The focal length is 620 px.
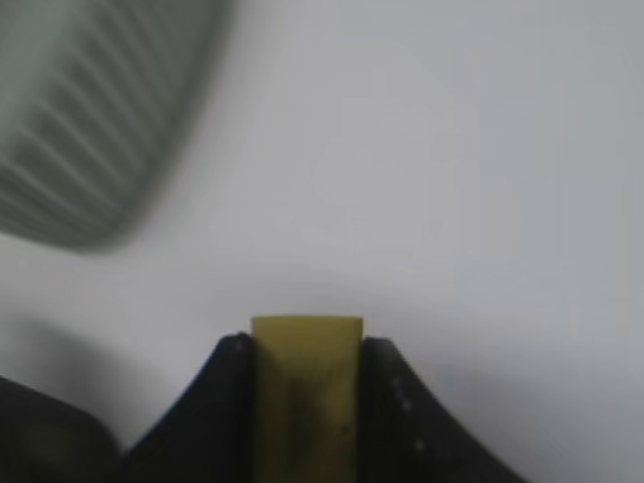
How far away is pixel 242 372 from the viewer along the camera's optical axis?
0.339 feet

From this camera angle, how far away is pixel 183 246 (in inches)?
13.03

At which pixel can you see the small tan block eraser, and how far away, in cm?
[307,408], 11.1 cm

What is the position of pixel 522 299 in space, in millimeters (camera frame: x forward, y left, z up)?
(284, -89, -26)

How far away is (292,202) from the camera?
0.330m

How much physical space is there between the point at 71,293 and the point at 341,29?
0.715 feet

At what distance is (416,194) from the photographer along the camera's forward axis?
1.042ft

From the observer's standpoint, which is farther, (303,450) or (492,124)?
(492,124)

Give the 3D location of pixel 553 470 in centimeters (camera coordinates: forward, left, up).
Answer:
(25.4, -9.0, -8.9)

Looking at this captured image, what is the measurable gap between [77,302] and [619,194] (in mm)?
274

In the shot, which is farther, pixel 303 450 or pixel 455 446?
pixel 303 450

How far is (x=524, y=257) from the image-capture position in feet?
0.960

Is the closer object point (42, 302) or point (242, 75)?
point (42, 302)

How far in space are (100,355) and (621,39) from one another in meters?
0.313

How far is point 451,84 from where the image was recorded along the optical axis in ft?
1.119

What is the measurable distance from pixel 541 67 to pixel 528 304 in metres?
0.133

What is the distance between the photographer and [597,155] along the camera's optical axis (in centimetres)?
30.7

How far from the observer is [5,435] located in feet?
0.664
